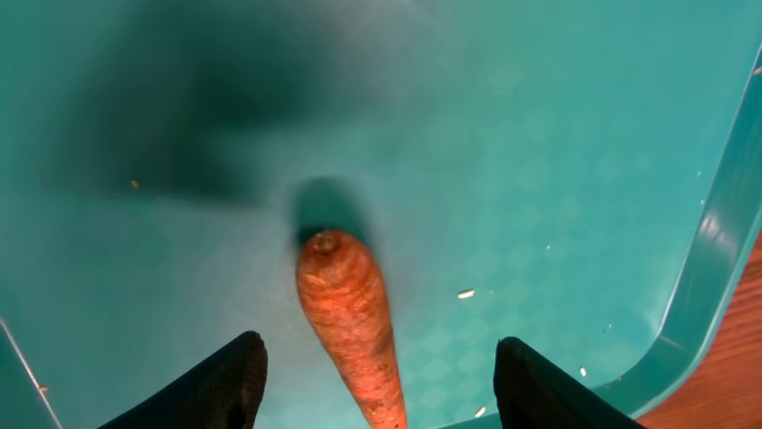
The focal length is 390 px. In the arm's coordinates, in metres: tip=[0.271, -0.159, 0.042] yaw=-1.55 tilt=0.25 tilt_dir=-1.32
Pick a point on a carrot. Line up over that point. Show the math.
Carrot: at (339, 280)
Where the gripper would land: (360, 299)
Error right in the picture: about -0.006 m
Error up in the picture: about 0.007 m
Picture right, in the arm's axes = (cos(yaw), sin(yaw)) = (cos(-1.55), sin(-1.55)) = (0.021, -1.000)
Picture up, in the arm's axes = (-sin(yaw), cos(yaw)) = (1.000, 0.021)
Move = error right * picture right + error up * picture up = -0.006 * (0.021, -1.000) + 0.007 * (1.000, 0.021) = (0.007, 0.006) m
New position = tip + move = (0.271, -0.159) + (0.007, 0.006) = (0.278, -0.153) m
Distance to move = sqrt(0.007^2 + 0.006^2) = 0.009 m
Already lined up (within 0.02 m)? 0.009 < 0.02, so yes
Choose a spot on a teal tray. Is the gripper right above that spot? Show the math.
Teal tray: at (493, 130)
Where the gripper would land: (360, 299)
Error right in the picture: about 0.053 m
Error up in the picture: about 0.043 m
Picture right, in the arm's axes = (cos(yaw), sin(yaw)) = (cos(-1.55), sin(-1.55)) = (0.021, -1.000)
Picture up, in the arm's axes = (-sin(yaw), cos(yaw)) = (1.000, 0.021)
Move = error right * picture right + error up * picture up = 0.053 * (0.021, -1.000) + 0.043 * (1.000, 0.021) = (0.044, -0.052) m
New position = tip + move = (0.271, -0.159) + (0.044, -0.052) = (0.315, -0.211) m
Distance to move = sqrt(0.044^2 + (-0.052)^2) = 0.068 m
Lined up (within 0.02 m)? 0.068 >= 0.02, so no
